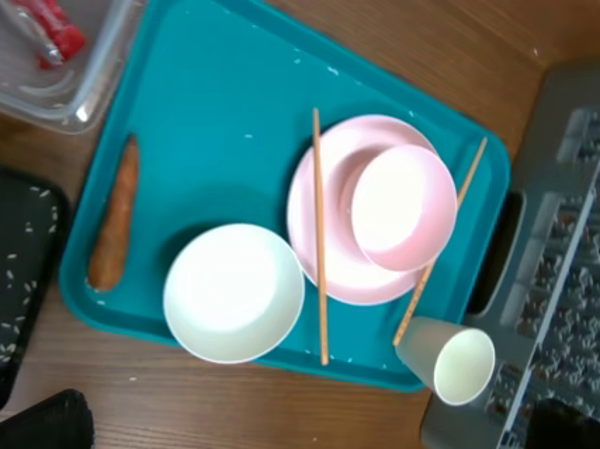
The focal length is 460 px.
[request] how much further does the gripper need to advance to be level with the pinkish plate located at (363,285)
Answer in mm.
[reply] 340
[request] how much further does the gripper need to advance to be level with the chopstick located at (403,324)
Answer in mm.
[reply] 325
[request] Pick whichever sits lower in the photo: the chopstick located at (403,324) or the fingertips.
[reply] the fingertips
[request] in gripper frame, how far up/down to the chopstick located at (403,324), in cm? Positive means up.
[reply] -20.3
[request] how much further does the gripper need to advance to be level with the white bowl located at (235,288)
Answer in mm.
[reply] 280
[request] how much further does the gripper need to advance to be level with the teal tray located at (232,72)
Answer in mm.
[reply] 351
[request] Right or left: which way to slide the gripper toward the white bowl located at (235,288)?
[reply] left
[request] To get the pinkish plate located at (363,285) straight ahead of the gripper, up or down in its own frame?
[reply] down
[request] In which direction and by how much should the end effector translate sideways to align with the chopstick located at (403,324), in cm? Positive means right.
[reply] 9.6
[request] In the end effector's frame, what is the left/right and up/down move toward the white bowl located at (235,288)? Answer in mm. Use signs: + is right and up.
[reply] (-67, -133)
